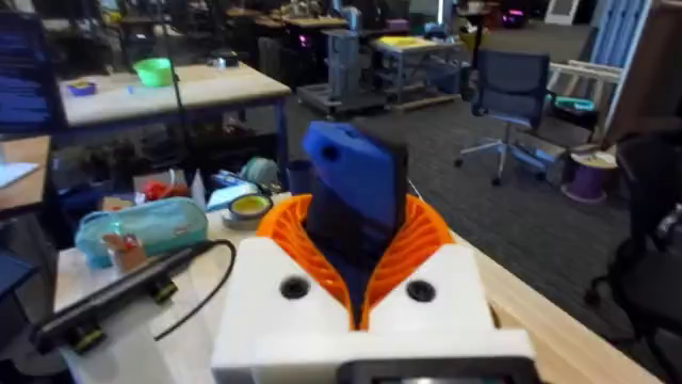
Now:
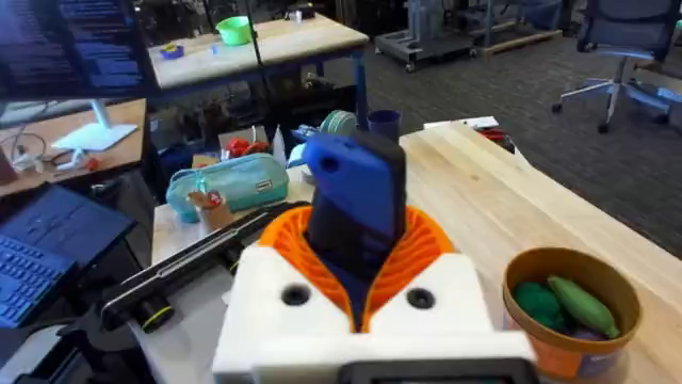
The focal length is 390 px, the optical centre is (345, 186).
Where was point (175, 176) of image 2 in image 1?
[87, 218]
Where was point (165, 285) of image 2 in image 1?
[98, 311]
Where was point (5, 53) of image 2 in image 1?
out of view
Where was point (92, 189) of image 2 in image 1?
out of view
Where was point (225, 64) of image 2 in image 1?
[142, 105]
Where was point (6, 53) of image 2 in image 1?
out of view
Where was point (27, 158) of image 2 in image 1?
out of view
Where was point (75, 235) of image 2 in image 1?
out of view
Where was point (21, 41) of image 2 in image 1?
out of view
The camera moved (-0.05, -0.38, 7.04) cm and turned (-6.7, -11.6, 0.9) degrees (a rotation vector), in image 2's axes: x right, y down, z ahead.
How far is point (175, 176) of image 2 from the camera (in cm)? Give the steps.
Same point in image 1: (87, 218)
Lens distortion: small
Corrected for the turn = (87, 218) rotated by (6.7, 11.6, -0.9) degrees = (189, 174)
Shift in x = 189 - 175 = 14 px
Pixels from centre = 189 - 345 = -156 px
Depth = (focal length × move right - pixels from centre × move ahead) / shift = (390 × (-0.05) - (-156) × 7.04) / 14 = (-19.5 - (-1098.24)) / 14 = 1078.74 / 14 = 77.1 cm
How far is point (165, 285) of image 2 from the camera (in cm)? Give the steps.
Same point in image 1: (98, 311)
Lens distortion: small
Corrected for the turn = (98, 311) rotated by (6.7, 11.6, -0.9) degrees = (204, 256)
Shift in x = 204 - 165 = 39 px
Pixels from centre = 204 - 345 = -141 px
Depth = (focal length × move right - pixels from centre × move ahead) / shift = (390 × (-0.05) - (-141) × 7.04) / 39 = (-19.5 - (-992.64)) / 39 = 973.14 / 39 = 25.0 cm
